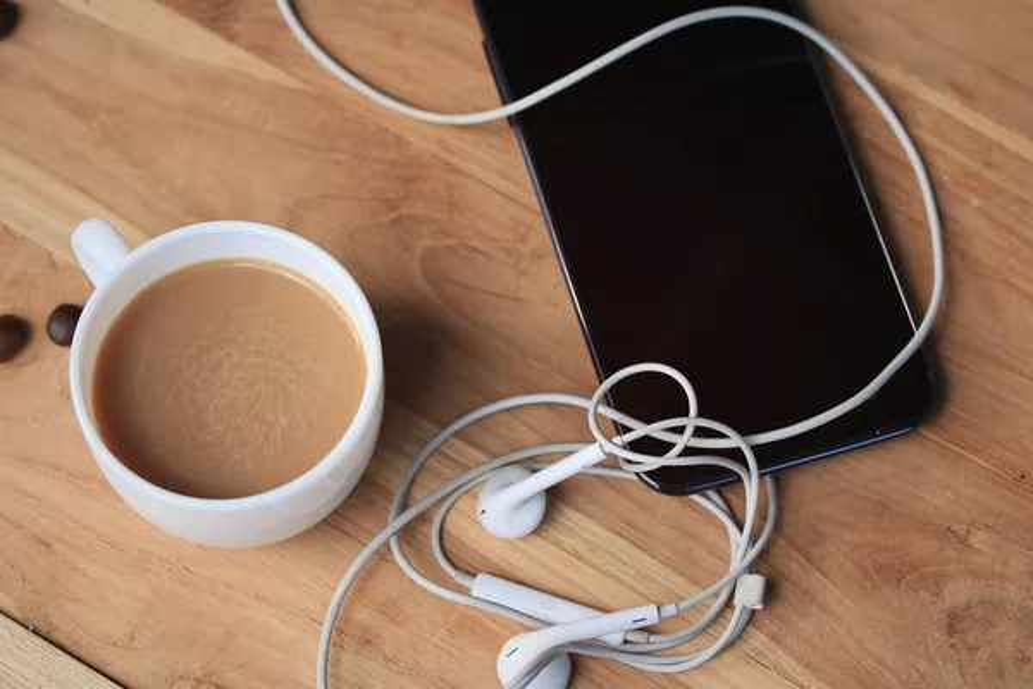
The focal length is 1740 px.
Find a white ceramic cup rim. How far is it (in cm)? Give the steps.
Location: (327, 459)
Edge pixels: (73, 403), (379, 338)
Size in pixels = sqrt((379 - 73)**2 + (403 - 338)**2) = 313 px
Real size ~ 7.5 cm
Depth = focal length * real size / size in pixels = 1740 * 7.5 / 313 = 41.7 cm
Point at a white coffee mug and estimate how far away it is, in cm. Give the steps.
Location: (173, 257)
Edge pixels: (97, 219), (303, 529)
Size in pixels = sqrt((303 - 97)**2 + (529 - 219)**2) = 372 px
Real size ~ 9.0 cm
Depth = focal length * real size / size in pixels = 1740 * 9.0 / 372 = 42.1 cm
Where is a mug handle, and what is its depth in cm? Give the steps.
Location: (98, 248)
Edge pixels: (90, 219), (105, 279)
Size in pixels = sqrt((105 - 90)**2 + (279 - 219)**2) = 62 px
Real size ~ 1.5 cm
Depth = focal length * real size / size in pixels = 1740 * 1.5 / 62 = 42.1 cm
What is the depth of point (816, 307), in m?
0.476
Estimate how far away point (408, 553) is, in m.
0.462
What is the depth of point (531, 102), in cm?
47.6
